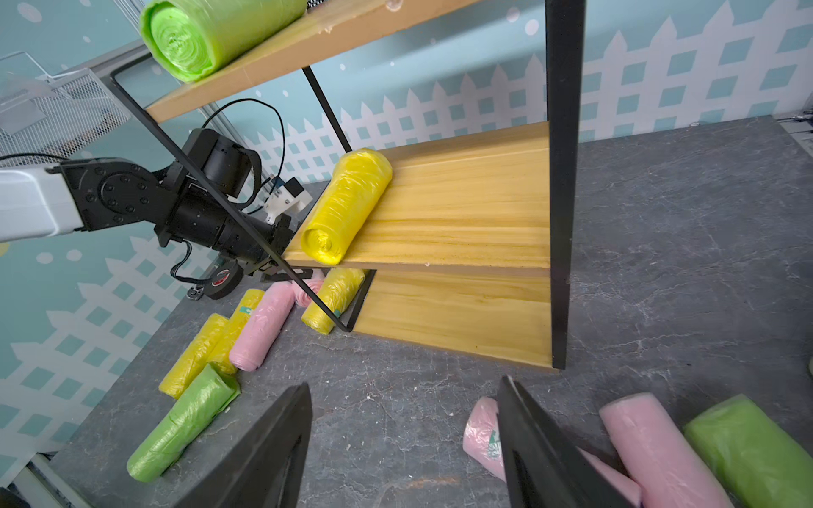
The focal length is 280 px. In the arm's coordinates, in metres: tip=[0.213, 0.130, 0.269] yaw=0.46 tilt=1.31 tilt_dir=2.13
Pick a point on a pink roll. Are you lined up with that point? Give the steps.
Pink roll: pixel (482, 434)
Spot straight below the gripper: below the picture
Offset right in the picture ~ 0.004 m
Offset up in the picture ~ 0.051 m
Picture right, in the arm's axes = (cos(yaw), sin(yaw)) = (cos(0.46), sin(0.46)) = (0.896, 0.444)
Picture up, in the arm's axes = (-sin(yaw), cos(yaw)) = (-0.444, 0.896)
Move = offset right * picture right + offset up * picture up = 0.004 * (0.896, 0.444) + 0.051 * (-0.444, 0.896) = (-0.019, 0.047) m
Target = tip + move = (0.213, 0.130) + (-0.019, 0.047) = (0.194, 0.177) m
Distance to move = sqrt((-0.019)**2 + 0.047**2) = 0.051 m
Lined up (within 0.02 m)? 0.051 >= 0.02, so no
